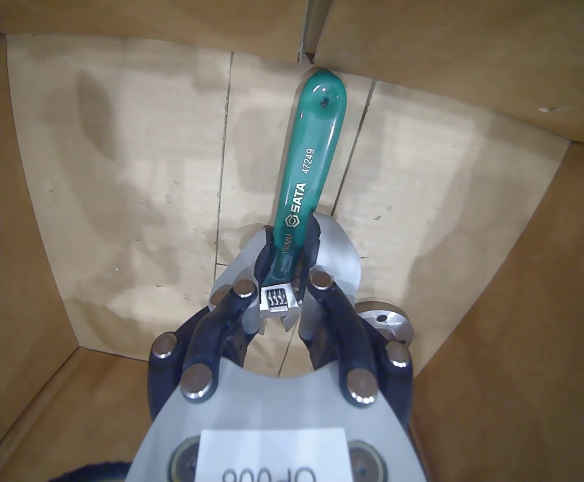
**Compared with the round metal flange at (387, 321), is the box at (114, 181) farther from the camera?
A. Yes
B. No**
B. No

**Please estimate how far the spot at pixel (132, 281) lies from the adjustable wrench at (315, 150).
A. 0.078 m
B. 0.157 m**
B. 0.157 m

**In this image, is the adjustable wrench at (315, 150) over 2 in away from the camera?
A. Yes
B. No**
A. Yes

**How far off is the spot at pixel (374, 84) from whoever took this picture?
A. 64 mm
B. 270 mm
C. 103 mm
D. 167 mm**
C. 103 mm

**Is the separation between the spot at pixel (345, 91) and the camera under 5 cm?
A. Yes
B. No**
B. No

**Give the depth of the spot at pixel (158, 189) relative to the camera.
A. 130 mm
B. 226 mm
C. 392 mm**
A. 130 mm

